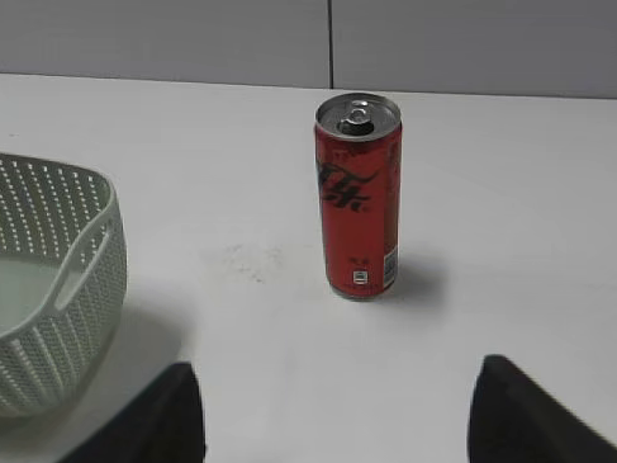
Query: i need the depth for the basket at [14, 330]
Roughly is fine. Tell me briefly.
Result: 297 millimeters, roughly.
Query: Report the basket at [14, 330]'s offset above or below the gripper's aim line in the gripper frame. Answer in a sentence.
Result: Move 71 millimeters down.
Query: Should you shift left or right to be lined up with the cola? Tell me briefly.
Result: Right, no doubt.
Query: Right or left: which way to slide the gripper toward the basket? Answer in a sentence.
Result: The answer is left.
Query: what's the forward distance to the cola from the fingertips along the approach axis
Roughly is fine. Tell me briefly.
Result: Close to 273 millimeters.
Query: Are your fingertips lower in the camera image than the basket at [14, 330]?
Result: Yes.
